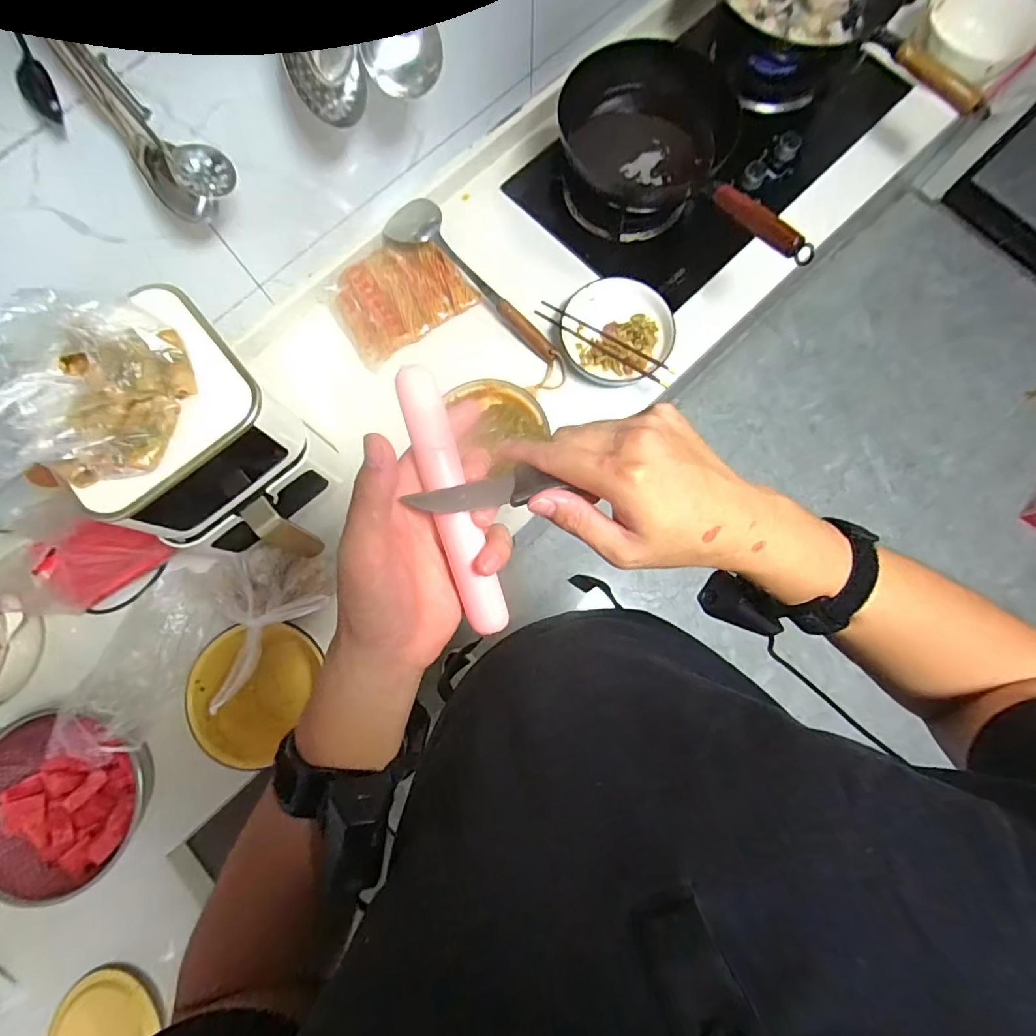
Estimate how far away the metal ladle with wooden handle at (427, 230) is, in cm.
84.4
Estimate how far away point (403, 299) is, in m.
0.86
